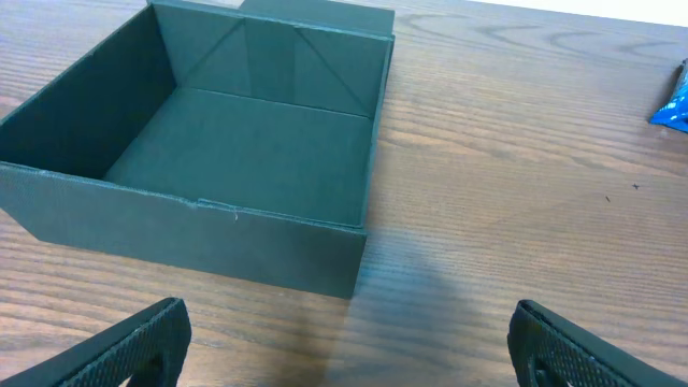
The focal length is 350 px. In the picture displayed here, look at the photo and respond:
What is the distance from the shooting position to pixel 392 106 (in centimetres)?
34.4

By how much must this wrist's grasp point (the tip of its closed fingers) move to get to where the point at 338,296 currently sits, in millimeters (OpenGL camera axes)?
(-4, -29, -118)

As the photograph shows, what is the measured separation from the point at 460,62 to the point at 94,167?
1.246 feet

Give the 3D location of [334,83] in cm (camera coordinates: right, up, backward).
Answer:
(-1.0, 9.6, -30.4)

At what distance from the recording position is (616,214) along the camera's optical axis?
0.281 meters

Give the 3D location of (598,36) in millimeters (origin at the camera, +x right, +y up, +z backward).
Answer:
(362, 227, -496)

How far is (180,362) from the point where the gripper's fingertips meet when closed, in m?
0.045

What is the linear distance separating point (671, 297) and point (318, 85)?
307 millimetres

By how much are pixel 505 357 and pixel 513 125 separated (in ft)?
0.746

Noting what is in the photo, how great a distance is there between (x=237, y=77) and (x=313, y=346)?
0.781 feet

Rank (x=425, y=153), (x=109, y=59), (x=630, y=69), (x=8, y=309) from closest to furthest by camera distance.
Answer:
(x=8, y=309) < (x=109, y=59) < (x=425, y=153) < (x=630, y=69)

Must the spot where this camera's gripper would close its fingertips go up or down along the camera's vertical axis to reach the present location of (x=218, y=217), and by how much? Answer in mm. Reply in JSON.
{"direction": "up", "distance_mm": 23}

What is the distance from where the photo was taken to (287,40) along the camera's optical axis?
11.00 inches

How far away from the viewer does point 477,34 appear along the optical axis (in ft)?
1.515

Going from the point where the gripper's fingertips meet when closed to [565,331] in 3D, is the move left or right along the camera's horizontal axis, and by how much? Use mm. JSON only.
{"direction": "right", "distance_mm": 48}

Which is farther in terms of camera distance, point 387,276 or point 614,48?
point 614,48

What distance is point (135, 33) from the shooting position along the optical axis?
260 millimetres

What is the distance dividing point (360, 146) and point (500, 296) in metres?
0.159

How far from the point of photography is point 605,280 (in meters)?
0.242

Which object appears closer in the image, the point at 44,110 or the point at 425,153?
the point at 44,110

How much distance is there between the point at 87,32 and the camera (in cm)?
38.0

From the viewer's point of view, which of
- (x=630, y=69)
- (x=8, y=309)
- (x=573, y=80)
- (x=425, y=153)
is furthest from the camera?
(x=630, y=69)

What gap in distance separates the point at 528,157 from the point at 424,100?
11.4 cm

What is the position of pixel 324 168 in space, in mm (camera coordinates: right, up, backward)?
(-18, 21, -283)

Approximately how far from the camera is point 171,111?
0.308m

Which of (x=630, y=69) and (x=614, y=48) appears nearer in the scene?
(x=630, y=69)

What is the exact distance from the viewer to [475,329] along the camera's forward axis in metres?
0.212
